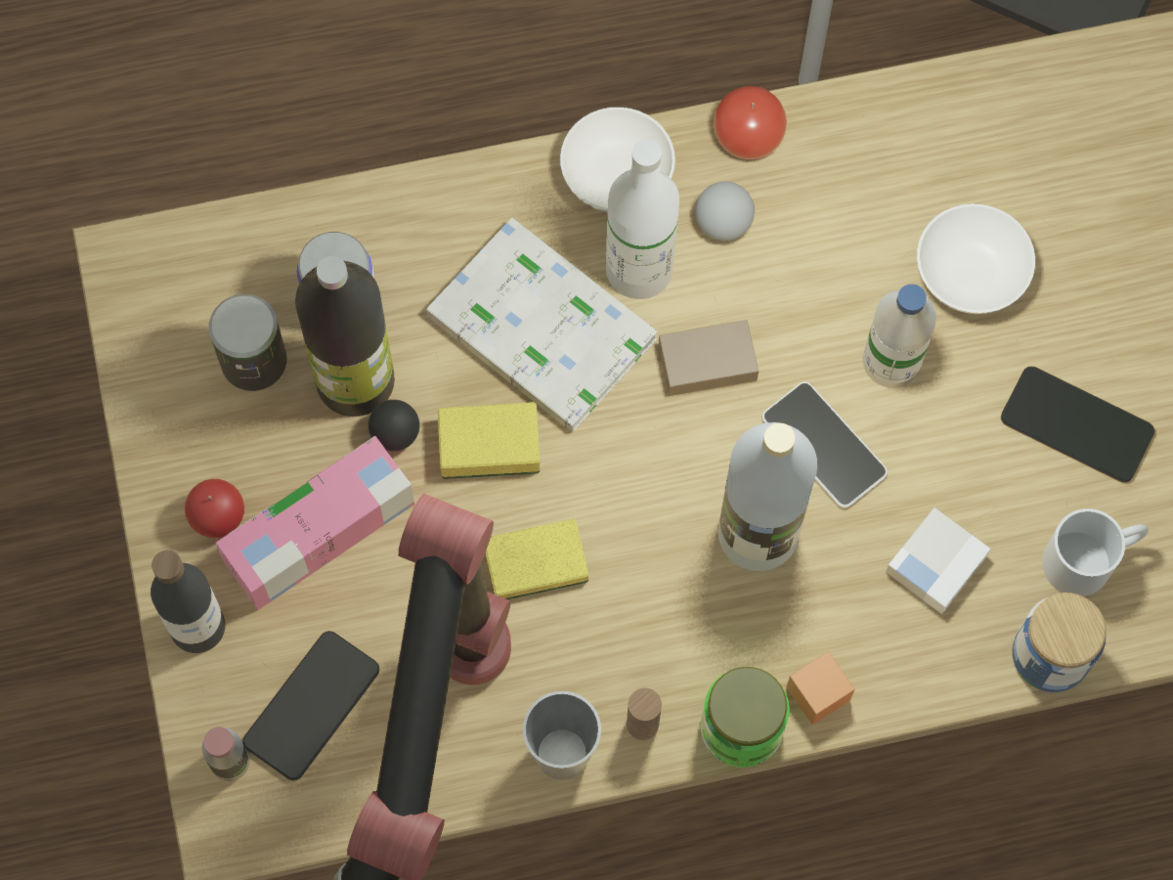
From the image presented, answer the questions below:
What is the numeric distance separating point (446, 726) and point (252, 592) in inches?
9.83

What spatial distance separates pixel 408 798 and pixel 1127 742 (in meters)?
1.498

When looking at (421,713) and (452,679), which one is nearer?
(421,713)

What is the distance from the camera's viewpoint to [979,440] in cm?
292.3

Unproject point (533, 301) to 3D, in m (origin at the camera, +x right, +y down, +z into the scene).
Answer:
(-0.059, -0.154, 2.950)

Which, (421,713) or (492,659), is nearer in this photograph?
(421,713)

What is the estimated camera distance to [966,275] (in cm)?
298.4

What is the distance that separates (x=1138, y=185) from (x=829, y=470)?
0.505 m

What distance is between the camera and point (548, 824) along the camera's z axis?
3504 mm

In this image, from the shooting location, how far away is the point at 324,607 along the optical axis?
2855 mm

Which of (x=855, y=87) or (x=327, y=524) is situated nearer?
(x=327, y=524)

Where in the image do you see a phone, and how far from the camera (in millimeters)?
(311, 705), 2811 millimeters

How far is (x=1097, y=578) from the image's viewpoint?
9.186ft

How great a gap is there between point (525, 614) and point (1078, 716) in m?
1.029

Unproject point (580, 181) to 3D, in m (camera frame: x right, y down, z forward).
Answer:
(-0.007, -0.295, 3.013)

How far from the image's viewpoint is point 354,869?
2.369 metres

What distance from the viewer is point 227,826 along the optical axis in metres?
2.775

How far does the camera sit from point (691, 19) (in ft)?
12.808
